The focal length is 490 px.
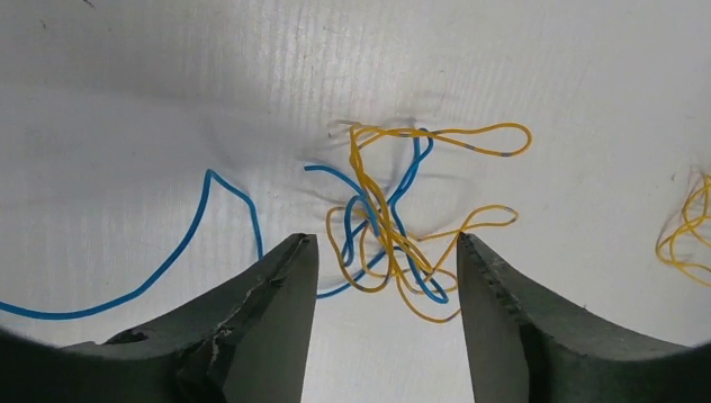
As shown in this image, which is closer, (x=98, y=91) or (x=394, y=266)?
(x=98, y=91)

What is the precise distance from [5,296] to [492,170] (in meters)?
0.20

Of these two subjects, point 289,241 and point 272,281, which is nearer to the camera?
point 272,281

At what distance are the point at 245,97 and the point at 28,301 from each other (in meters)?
0.10

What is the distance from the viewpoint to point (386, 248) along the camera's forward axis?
8.71 inches

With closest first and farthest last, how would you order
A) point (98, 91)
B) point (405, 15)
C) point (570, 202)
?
1. point (98, 91)
2. point (405, 15)
3. point (570, 202)

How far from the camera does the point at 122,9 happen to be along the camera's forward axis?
15.3 centimetres

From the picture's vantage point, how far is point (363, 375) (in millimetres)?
245

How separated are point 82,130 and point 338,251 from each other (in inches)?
4.16

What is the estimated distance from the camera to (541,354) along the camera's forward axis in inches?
2.55

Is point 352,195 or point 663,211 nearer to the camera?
point 352,195

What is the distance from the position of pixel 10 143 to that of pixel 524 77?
7.80 inches

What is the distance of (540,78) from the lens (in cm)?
22.0

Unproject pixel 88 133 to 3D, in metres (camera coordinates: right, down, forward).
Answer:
(-0.087, -0.022, 0.162)

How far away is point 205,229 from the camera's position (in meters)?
0.19

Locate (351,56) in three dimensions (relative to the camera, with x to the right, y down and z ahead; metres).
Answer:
(-0.001, -0.055, 0.185)

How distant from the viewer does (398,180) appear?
0.694ft

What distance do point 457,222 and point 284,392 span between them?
0.14 m

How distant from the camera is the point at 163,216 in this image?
18.1 centimetres

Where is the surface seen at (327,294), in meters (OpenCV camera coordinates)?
(-0.012, 0.041, 0.218)

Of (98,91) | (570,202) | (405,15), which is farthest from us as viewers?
(570,202)

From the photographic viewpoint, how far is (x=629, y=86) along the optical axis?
24.3 centimetres

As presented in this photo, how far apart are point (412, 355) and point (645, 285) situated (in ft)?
0.57
